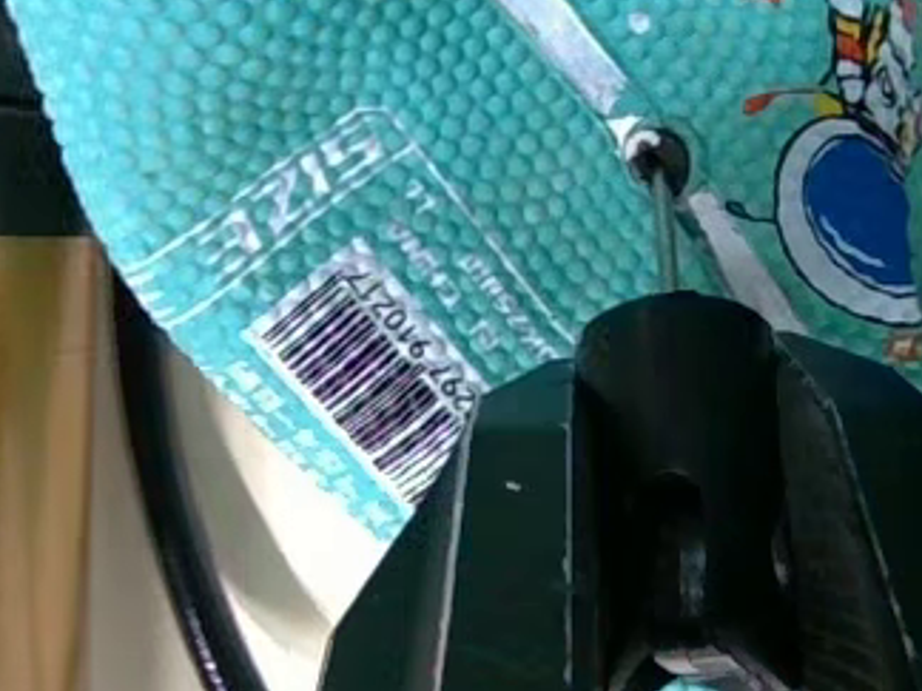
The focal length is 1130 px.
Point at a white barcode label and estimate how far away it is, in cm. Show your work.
Location: (351, 342)
Edges: (329, 417), (429, 320)
Apparent size = sqrt((429 - 329)^2 + (417 - 320)^2) = 139 px
Real size: about 1.5 cm
Depth = focal length * real size / apparent size = 1130 * 1.5 / 139 = 12.2 cm
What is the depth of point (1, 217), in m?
0.126
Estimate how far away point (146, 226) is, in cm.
10.6
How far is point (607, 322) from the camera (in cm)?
9.2
